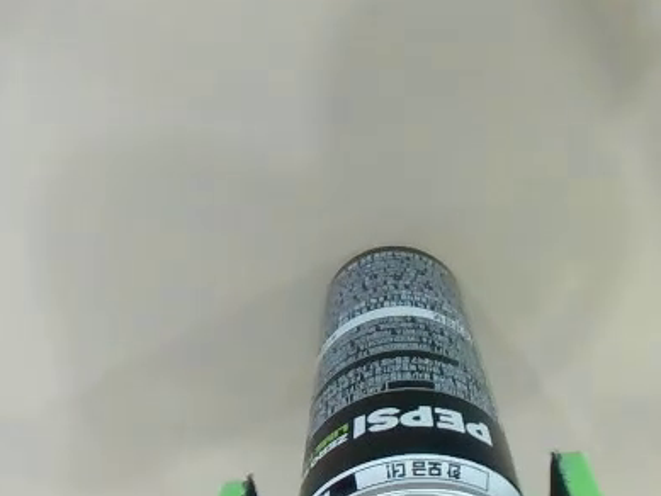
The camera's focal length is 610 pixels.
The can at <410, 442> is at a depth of 12.3 centimeters.
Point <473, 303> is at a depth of 24.8 centimeters.
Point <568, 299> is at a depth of 24.6 centimeters.
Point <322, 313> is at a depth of 25.4 centimeters.
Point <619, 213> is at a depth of 23.0 centimeters.
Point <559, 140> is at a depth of 22.2 centimeters.
